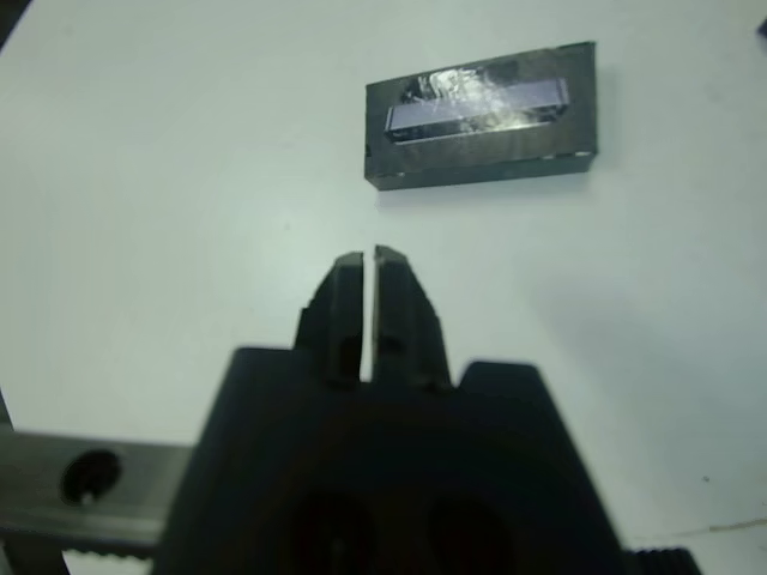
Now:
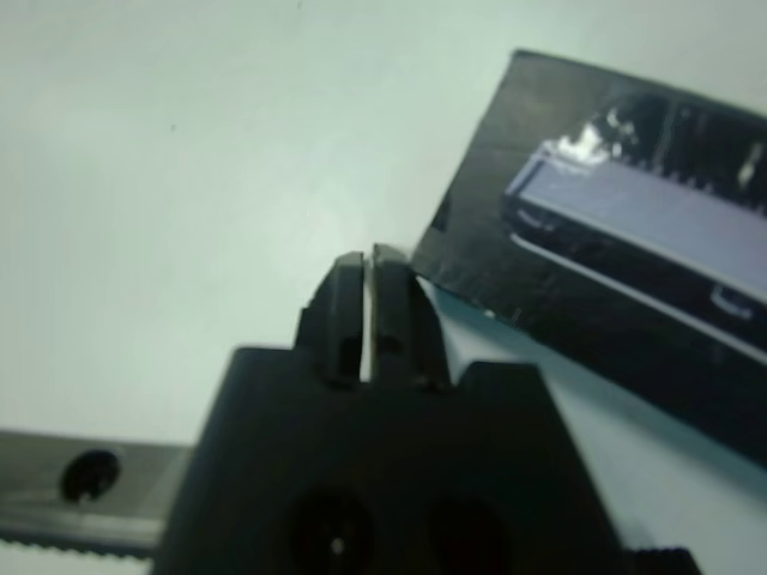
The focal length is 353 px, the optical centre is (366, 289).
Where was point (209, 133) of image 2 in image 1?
[300, 57]
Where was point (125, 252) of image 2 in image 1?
[231, 139]
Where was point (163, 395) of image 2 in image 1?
[258, 229]
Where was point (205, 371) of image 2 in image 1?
[291, 206]
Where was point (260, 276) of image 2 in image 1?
[333, 138]
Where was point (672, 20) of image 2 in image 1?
out of view
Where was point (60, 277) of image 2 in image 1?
[171, 166]
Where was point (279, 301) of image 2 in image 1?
[345, 151]
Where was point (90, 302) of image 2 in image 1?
[198, 178]
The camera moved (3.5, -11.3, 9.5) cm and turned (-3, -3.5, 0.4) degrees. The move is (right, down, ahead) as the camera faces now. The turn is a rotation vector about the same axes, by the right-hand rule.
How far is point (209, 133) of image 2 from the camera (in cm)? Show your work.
Same point in image 1: (300, 57)
Lens distortion: small
Without the rotation = (300, 57) rotated by (3, 3.5, -0.4) degrees = (318, 32)
Shift in x = 318 - 209 = 109 px
Pixels from centre = 318 - 366 = -48 px
Depth = (focal length * move right - pixels from centre * move ahead) / shift = (353 * 3.5 - (-48) * 9.5) / 109 = (1235.5 - (-456)) / 109 = 1691.5 / 109 = 15.5 cm
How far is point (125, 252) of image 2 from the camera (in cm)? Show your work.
Same point in image 1: (231, 139)
Lens distortion: small
Without the rotation = (231, 139) rotated by (3, 3.5, -0.4) degrees = (251, 121)
Shift in y = 121 - 252 = -131 px
Pixels from centre = 121 - 289 = -168 px
Depth = (focal length * move down - pixels from centre * move ahead) / shift = (353 * (-11.3) - (-168) * 9.5) / (-131) = (-3988.9 - (-1596)) / (-131) = -2392.9 / (-131) = 18.3 cm
